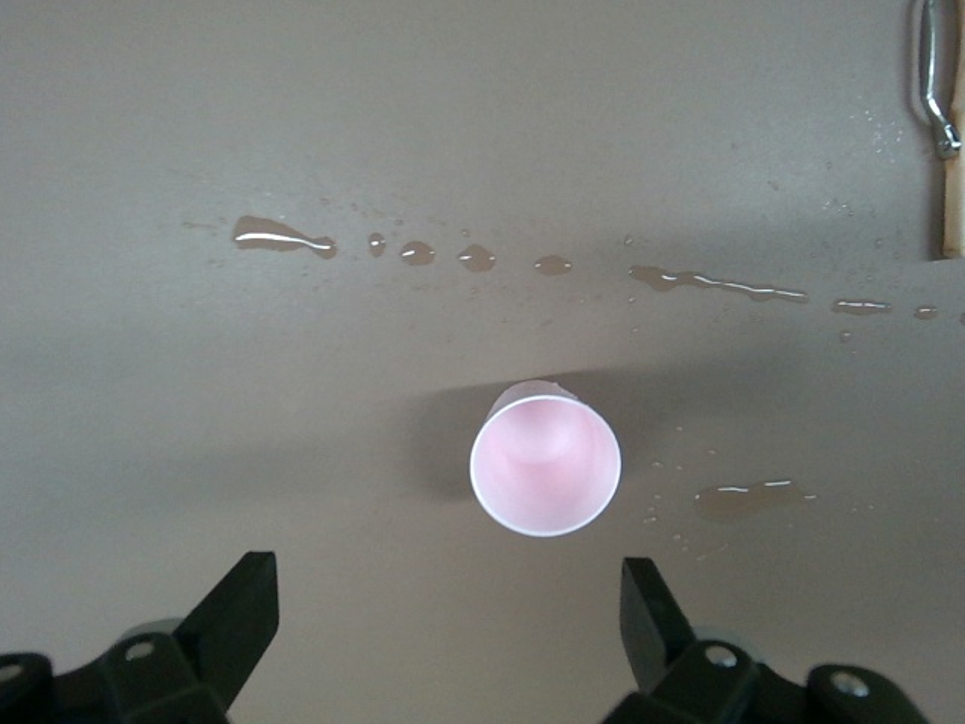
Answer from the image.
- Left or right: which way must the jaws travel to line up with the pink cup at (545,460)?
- right
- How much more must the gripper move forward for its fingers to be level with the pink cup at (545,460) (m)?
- roughly 0.222 m
